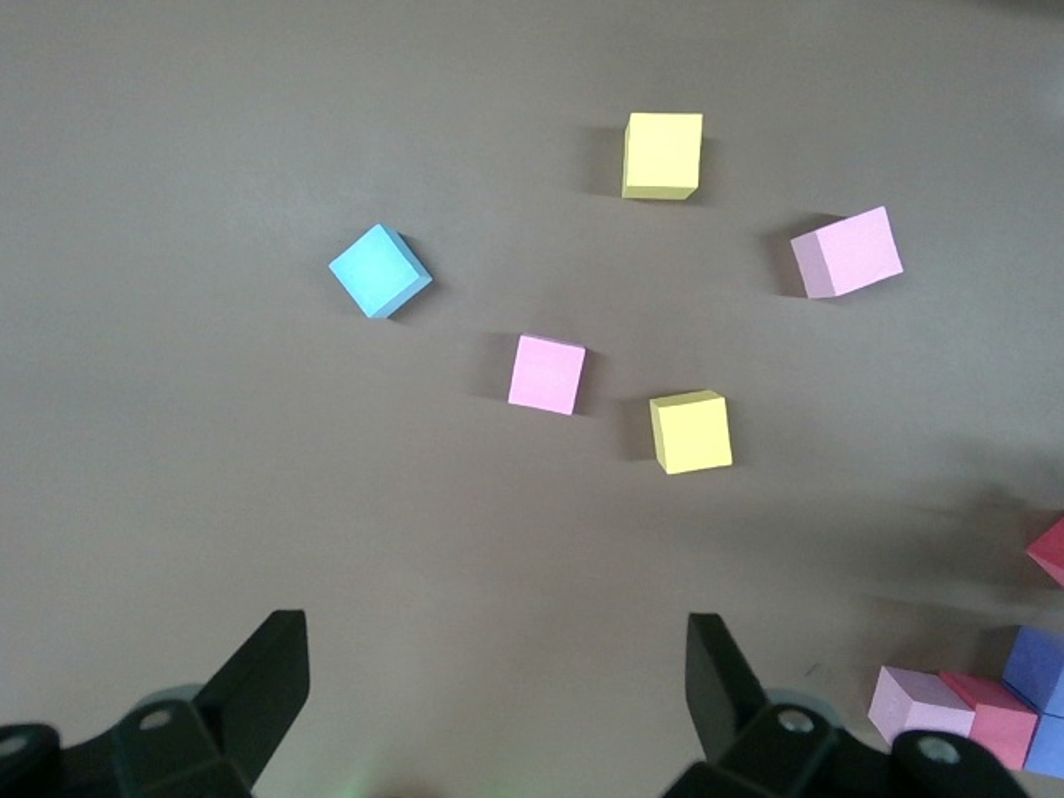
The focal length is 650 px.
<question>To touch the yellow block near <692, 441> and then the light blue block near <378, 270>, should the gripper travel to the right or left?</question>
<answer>Left</answer>
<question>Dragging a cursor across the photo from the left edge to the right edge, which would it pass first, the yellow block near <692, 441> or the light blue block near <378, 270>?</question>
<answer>The light blue block</answer>
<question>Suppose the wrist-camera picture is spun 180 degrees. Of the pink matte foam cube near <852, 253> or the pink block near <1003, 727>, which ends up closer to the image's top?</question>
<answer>The pink block</answer>
